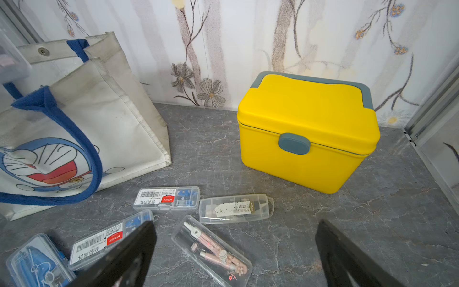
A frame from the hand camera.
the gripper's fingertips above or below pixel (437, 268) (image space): above
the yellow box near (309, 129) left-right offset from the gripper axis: 11.1 centimetres to the right
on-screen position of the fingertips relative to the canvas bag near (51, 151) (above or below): below
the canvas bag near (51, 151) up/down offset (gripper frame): 3.2 centimetres down
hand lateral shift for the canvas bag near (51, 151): 26.4 centimetres to the left
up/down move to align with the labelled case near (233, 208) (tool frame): 15.1 centimetres down
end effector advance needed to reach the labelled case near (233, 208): 15.0 centimetres
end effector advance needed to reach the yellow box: 15.6 centimetres
